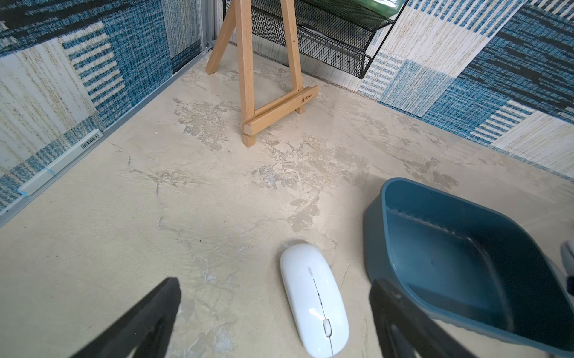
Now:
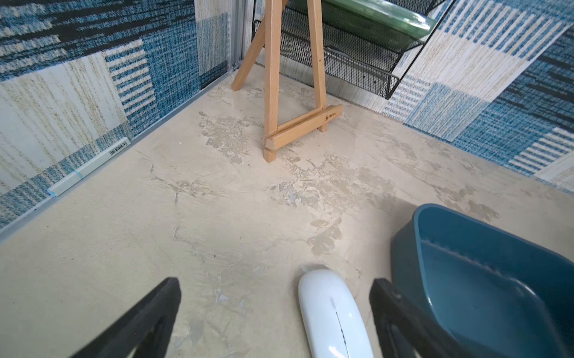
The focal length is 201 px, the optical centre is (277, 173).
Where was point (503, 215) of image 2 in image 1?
[462, 183]
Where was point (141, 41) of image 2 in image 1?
[101, 24]
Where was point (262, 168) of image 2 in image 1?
[242, 153]
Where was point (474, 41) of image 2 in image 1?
[441, 18]
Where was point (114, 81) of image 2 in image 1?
[76, 70]
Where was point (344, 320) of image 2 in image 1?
[321, 285]
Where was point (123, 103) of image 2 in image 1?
[89, 93]
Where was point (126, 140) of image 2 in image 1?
[97, 132]
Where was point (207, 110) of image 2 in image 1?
[182, 97]
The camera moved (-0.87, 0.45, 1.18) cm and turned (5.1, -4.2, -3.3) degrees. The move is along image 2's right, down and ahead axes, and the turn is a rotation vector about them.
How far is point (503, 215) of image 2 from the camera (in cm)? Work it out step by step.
In image 1: (462, 183)
Lens distortion: small
Corrected for the turn = (462, 183) rotated by (-5.1, 4.2, 3.3) degrees = (492, 215)
Parallax in x = 492 - 503 = -11 px
Pixels from centre = 492 - 277 = 215 px
Depth = (focal length * move right - pixels from centre * move ahead) / parallax = (201 * (-0.87) - 215 * 1.18) / (-11) = (-174.87 - 253.7) / (-11) = -428.57 / (-11) = 39.0 cm
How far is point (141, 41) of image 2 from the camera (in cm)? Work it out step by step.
In image 1: (101, 24)
Lens distortion: small, but non-square pixels can throw off triangulation
Depth ≈ 32.3 cm
